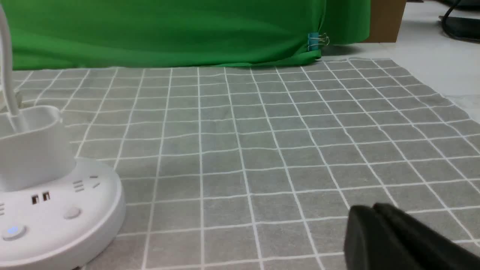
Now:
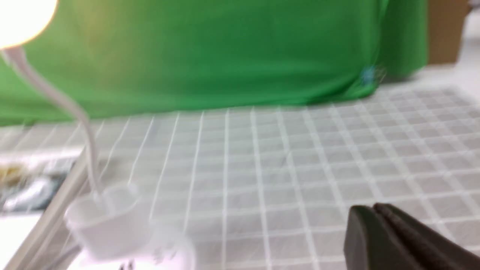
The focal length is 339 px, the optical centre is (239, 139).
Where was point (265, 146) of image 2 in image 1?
[207, 101]
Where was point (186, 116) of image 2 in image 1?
[125, 72]
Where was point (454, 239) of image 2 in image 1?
[383, 178]
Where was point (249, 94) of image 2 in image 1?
[195, 54]
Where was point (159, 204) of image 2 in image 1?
[88, 147]
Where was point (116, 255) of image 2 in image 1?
[29, 185]
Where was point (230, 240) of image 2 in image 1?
[162, 179]
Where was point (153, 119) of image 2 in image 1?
[88, 73]
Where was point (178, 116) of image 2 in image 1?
[117, 71]
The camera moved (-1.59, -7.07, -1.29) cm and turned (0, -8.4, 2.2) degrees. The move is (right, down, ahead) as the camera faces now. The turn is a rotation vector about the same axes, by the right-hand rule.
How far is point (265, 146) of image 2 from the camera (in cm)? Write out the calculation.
Same point in image 1: (207, 101)
Lens distortion: small
With the camera's turn undone = (207, 101) rotated by (0, 8.4, -2.2) degrees = (255, 101)
Parallax in y = 101 - 146 = -45 px
Pixels from centre = 101 - 139 = -38 px
Depth = (focal length * move down - pixels from centre * move ahead) / parallax = (339 * (-7.07) - (-38) * (-1.29)) / (-45) = (-2396.73 - 49.02) / (-45) = -2445.75 / (-45) = 54.4 cm
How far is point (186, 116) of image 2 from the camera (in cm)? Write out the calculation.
Same point in image 1: (125, 72)
Lens distortion: small
With the camera's turn undone = (125, 72) rotated by (0, 8.4, -2.2) degrees = (176, 78)
Parallax in y = 78 - 116 = -38 px
Pixels from centre = 78 - 139 = -61 px
Depth = (focal length * move down - pixels from centre * move ahead) / parallax = (339 * (-7.07) - (-61) * (-1.29)) / (-38) = (-2396.73 - 78.69) / (-38) = -2475.42 / (-38) = 65.1 cm
